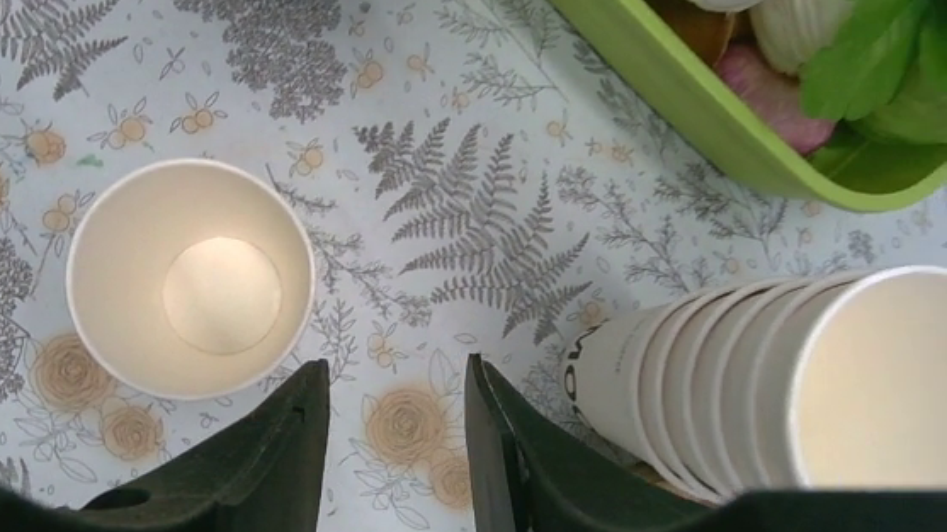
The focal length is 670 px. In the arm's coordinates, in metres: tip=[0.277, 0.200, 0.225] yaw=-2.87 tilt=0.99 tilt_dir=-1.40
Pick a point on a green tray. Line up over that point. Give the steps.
Green tray: at (857, 172)
Spot straight below the gripper: (339, 366)
Gap right in the image ≈ 0.293 m
Gap up in the image ≈ 0.112 m
Image right, in the arm's axes = (cos(yaw), sin(yaw)) = (cos(-2.87), sin(-2.87)) = (-0.963, -0.268)
Image up, in the arm's axes = (-sin(yaw), cos(yaw)) = (0.268, -0.963)
Move = gap right · image right + gap up · image up = 0.293 · (-0.963, -0.268) + 0.112 · (0.268, -0.963) = (-0.252, -0.186) m
Goal = tip + move = (0.277, 0.200) + (-0.252, -0.186) = (0.025, 0.014) m
Length of the move = √((-0.252)² + (-0.186)²) = 0.313 m
Lined up before moving (within 0.02 m)? 0.313 ≥ 0.02, so no
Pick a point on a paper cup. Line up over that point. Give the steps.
Paper cup: at (850, 393)
Spot straight below the gripper: (339, 366)
Gap right in the image ≈ 0.142 m
Gap up in the image ≈ -0.006 m
Image right, in the arm's axes = (cos(yaw), sin(yaw)) = (cos(-2.87), sin(-2.87)) = (-0.963, -0.268)
Image up, in the arm's axes = (-sin(yaw), cos(yaw)) = (0.268, -0.963)
Move = gap right · image right + gap up · image up = 0.142 · (-0.963, -0.268) + (-0.006) · (0.268, -0.963) = (-0.138, -0.032) m
Goal = tip + move = (0.277, 0.200) + (-0.138, -0.032) = (0.139, 0.168) m
Length of the move = √((-0.138)² + (-0.032)²) = 0.142 m
Lined up before moving (within 0.02 m)? 0.142 ≥ 0.02, so no
